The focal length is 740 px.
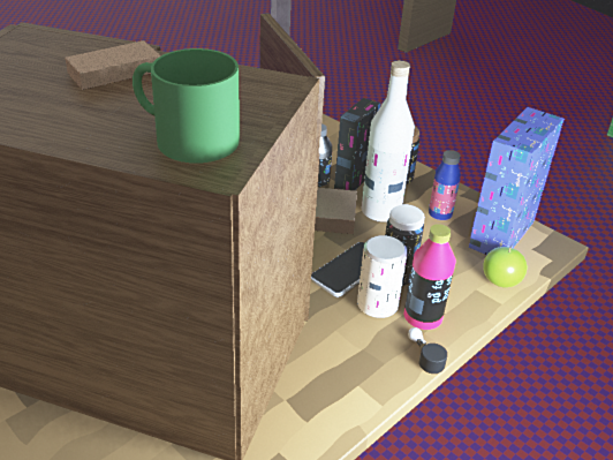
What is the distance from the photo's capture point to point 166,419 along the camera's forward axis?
95.1 cm

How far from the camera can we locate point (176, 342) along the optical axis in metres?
0.854

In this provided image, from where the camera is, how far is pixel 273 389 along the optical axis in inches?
41.49

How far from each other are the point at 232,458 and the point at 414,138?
736 mm

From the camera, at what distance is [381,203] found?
1372 millimetres

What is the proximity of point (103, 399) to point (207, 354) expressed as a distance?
216mm

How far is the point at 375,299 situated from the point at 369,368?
115 mm

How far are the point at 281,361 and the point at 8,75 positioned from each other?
1.752 ft

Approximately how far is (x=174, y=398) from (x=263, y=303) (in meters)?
0.170

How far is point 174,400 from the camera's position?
92.1cm

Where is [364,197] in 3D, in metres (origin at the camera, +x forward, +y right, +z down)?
(1.395, 0.110, -0.061)

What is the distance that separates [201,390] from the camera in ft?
2.925

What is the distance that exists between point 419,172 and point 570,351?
88.0 cm

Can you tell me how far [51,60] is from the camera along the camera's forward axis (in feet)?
3.011

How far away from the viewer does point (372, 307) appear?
3.851 feet

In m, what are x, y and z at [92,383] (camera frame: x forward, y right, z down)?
(0.957, -0.281, 0.202)

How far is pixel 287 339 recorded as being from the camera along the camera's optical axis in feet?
3.510

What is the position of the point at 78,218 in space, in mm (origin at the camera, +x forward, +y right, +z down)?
(783, -246, -12)
